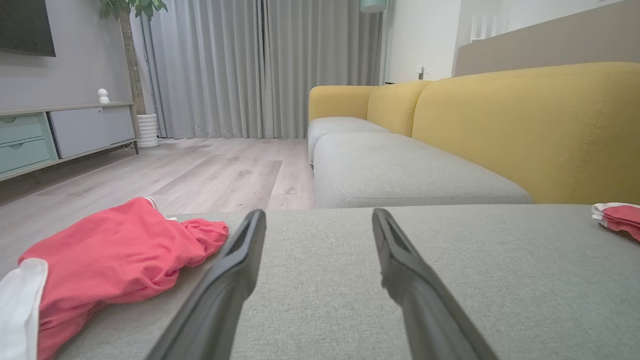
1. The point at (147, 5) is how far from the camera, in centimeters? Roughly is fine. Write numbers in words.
Two hundred sixty-five centimetres
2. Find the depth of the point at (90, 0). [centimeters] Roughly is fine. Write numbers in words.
Two hundred fifty centimetres
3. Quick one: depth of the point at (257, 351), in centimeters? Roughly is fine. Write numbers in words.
Twenty-one centimetres
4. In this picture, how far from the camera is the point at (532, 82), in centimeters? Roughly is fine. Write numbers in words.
Eighty-four centimetres
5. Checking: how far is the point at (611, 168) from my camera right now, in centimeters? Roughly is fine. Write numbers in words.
Sixty-five centimetres
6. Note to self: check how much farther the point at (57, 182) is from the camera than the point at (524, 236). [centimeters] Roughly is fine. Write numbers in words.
One hundred forty-three centimetres
